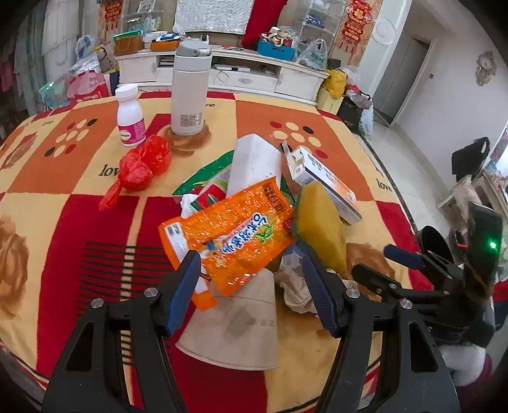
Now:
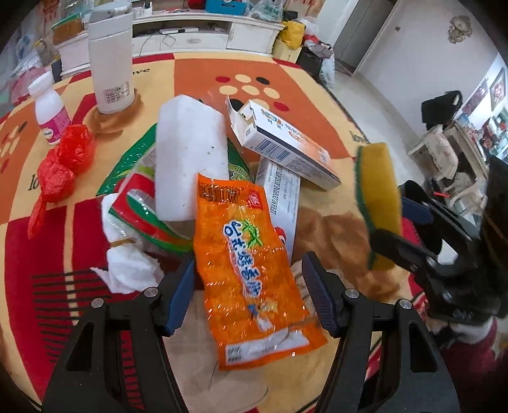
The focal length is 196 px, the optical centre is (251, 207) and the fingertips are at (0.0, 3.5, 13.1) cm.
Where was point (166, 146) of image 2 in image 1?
[238, 169]
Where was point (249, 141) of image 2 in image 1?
[298, 177]
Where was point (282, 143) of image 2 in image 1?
[321, 181]
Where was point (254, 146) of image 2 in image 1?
[301, 181]
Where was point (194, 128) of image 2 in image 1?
[260, 159]
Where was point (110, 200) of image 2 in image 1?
[190, 197]
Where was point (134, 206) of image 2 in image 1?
[213, 204]
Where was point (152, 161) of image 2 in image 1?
[226, 178]
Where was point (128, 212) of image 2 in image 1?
[208, 206]
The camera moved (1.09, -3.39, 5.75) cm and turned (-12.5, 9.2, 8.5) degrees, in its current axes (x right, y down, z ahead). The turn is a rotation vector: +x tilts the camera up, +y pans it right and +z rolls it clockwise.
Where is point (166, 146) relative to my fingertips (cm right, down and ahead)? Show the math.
In image 1: (238, 169)
Lens distortion: too large to triangulate
Estimated depth ~ 11.7 cm
Right of the camera ~ -5.7 cm
Down from the camera ~ -4.0 cm
From the fingertips = (right, down, depth) - fingertips = (-5.7, -4.0, 11.7) - (0.0, 3.5, 13.1) = (-5.7, -7.5, -1.4) cm
Would the fingertips close on that exact spot? no
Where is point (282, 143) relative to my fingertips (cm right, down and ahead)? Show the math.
In image 1: (321, 181)
Lens distortion: small
Without the rotation = (321, 181) rotated by (12.5, -9.2, -8.5) degrees = (282, 129)
Parallax in y = 129 - 143 = -14 px
Pixels from centre = 129 - 207 = -78 px
Depth = (focal length * move down - pixels from centre * move ahead) / parallax = (196 * (-3.39) - (-78) * 5.75) / (-14) = (-664.44 - (-448.5)) / (-14) = -215.94 / (-14) = 15.4 cm
Right of the camera ~ 2.6 cm
Down from the camera ~ -5.3 cm
From the fingertips = (right, down, depth) - fingertips = (2.6, -5.3, 15.4) - (0.0, 3.5, 13.1) = (2.6, -8.8, 2.3) cm
Would the fingertips close on that exact spot? no
